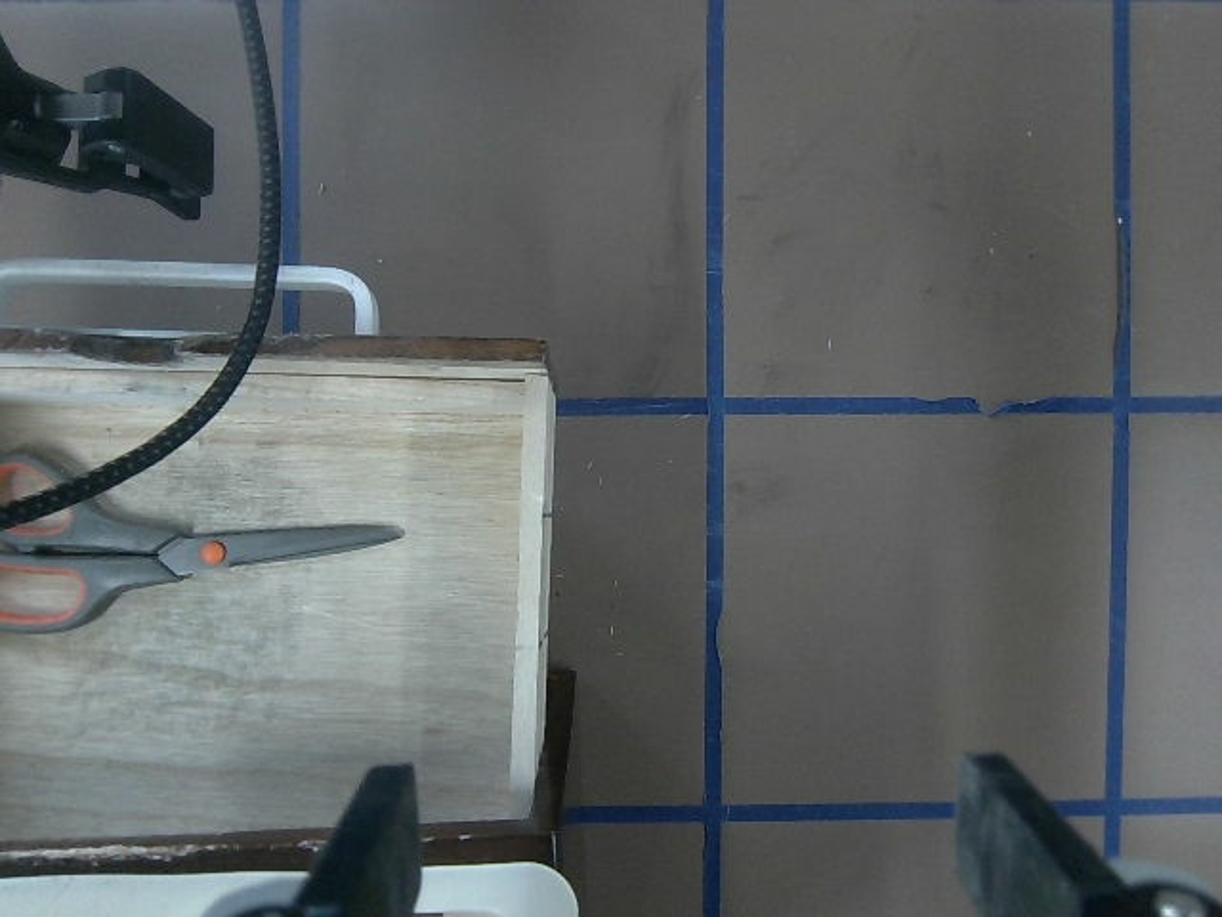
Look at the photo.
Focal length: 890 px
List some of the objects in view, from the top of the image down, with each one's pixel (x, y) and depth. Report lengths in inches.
- gray scissors: [63, 570]; 15.0 in
- wooden box: [243, 698]; 15.3 in

